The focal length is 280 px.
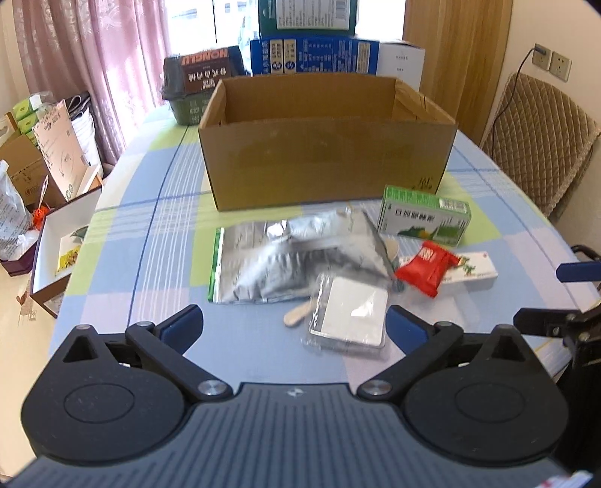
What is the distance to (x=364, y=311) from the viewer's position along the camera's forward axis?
229 millimetres

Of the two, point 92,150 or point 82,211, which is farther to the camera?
point 92,150

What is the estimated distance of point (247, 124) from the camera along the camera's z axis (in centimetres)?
27.5

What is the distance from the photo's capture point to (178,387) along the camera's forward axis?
6.2cm

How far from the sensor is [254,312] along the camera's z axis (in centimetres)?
26.2

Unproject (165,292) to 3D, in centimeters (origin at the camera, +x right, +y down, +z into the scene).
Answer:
(-14.0, 5.4, 27.4)

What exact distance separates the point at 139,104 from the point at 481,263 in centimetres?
153.8

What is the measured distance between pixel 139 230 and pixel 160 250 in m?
0.056

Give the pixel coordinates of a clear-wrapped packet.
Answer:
[351, 319]

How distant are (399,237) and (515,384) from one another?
0.965ft

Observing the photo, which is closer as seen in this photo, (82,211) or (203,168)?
(203,168)

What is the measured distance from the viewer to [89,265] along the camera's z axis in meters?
0.294

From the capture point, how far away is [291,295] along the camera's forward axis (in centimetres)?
26.1

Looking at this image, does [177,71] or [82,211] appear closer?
[177,71]

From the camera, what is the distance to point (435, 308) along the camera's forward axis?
26.2 cm

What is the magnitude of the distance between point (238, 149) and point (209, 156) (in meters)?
0.035

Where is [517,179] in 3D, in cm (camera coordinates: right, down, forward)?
(75.0, -21.3, 72.2)

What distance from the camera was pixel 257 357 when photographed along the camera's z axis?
0.758ft

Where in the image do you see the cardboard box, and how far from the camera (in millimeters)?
[327, 165], 326 millimeters
